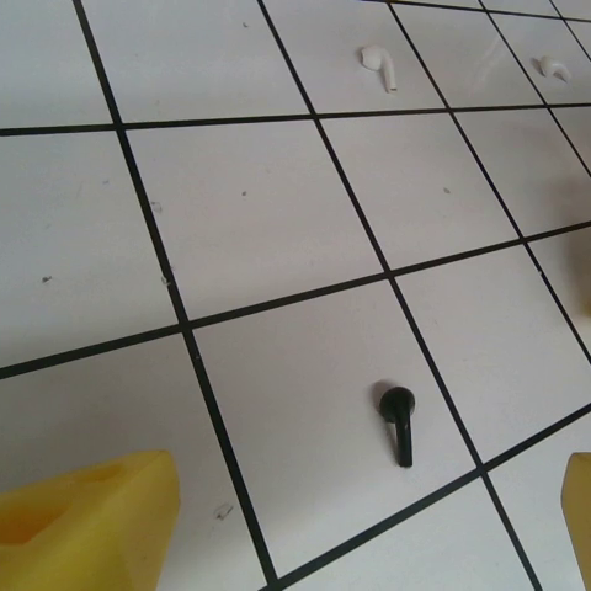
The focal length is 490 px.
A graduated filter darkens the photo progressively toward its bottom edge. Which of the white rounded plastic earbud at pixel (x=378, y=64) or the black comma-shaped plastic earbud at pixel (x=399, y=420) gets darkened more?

The black comma-shaped plastic earbud.

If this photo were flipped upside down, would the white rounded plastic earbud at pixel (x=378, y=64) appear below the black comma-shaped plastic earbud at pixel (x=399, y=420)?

Yes.

